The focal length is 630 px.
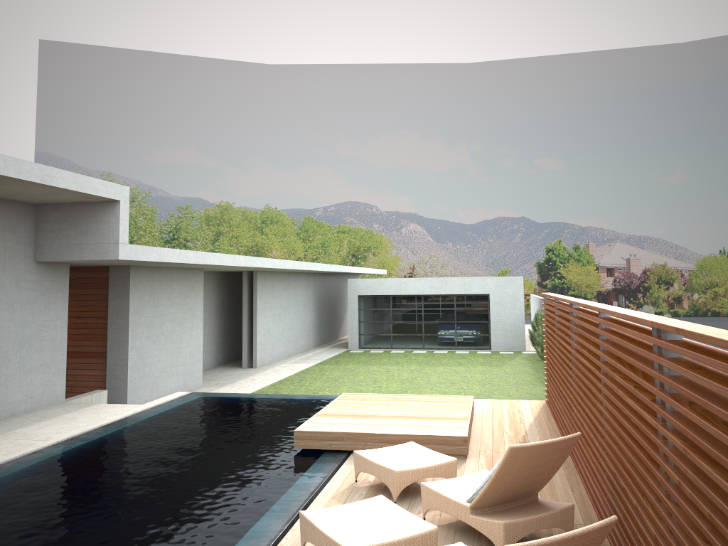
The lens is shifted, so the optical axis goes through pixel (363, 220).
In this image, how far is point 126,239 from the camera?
9.94m

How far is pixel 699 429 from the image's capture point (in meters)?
2.68

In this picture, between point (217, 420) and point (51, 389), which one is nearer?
point (217, 420)

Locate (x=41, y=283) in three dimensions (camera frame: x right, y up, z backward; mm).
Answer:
(-5212, -1019, -10156)

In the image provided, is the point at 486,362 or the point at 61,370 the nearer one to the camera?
the point at 61,370

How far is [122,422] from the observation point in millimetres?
9016

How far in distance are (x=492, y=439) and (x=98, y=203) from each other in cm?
681

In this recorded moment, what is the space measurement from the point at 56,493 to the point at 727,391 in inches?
236

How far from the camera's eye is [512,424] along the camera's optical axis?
852 cm

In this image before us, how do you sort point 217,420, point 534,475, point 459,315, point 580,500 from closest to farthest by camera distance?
point 534,475, point 580,500, point 217,420, point 459,315

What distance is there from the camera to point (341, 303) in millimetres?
30322

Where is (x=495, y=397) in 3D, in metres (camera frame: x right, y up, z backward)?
(2.90, -3.91, -13.83)

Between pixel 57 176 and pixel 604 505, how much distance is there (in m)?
7.46

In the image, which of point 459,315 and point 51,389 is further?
point 459,315

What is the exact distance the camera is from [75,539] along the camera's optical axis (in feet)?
16.0

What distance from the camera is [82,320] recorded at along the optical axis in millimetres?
13048

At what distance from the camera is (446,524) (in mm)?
5066

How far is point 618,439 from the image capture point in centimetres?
421

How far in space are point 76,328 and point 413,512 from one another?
1002 centimetres

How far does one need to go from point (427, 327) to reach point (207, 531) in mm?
19796

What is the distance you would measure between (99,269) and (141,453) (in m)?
6.67

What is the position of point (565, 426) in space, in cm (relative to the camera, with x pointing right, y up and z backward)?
(243, -248, -756)

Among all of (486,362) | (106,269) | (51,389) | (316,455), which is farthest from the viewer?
(486,362)
